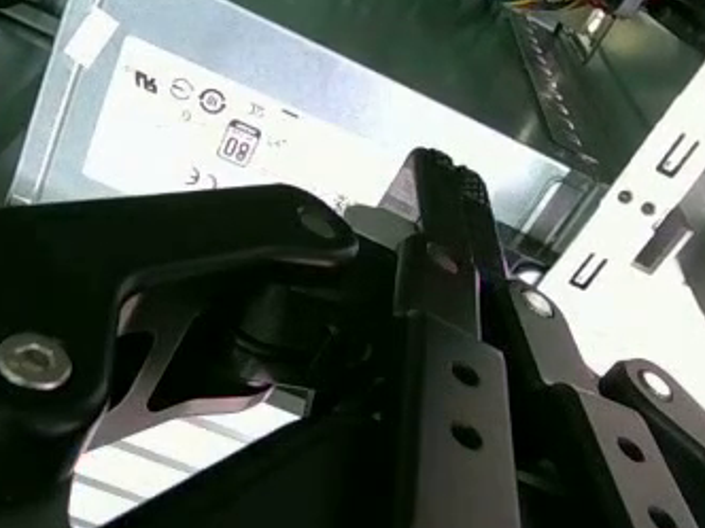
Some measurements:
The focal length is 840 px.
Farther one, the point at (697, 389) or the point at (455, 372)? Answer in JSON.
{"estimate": "point at (697, 389)"}
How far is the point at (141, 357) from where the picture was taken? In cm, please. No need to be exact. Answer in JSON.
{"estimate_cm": 10}
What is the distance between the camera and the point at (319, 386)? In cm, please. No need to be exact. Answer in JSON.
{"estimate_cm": 11}
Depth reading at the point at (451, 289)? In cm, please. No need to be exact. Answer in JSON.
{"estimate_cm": 11}
